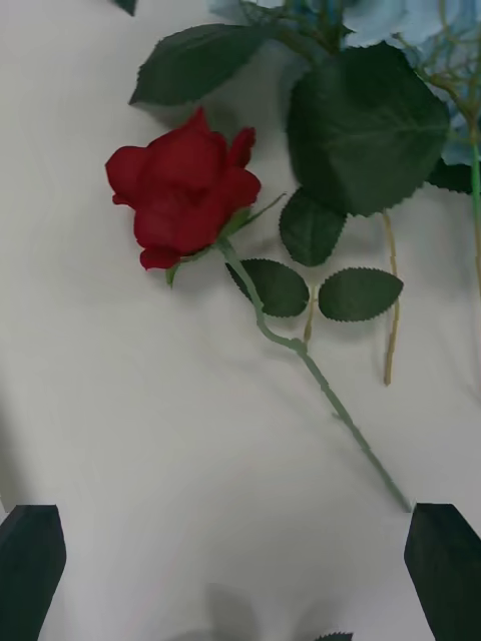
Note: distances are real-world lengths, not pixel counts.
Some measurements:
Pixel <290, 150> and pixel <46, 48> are 6.2 in apart.
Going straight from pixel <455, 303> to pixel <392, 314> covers 2.1 in.
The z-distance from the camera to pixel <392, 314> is 11.2 in.
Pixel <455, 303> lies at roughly 11.5 in from the camera.
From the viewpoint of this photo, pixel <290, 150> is 10.2 in away.
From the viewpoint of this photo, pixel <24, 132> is 9.0 in away.
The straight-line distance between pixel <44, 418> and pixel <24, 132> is 6.8 in.
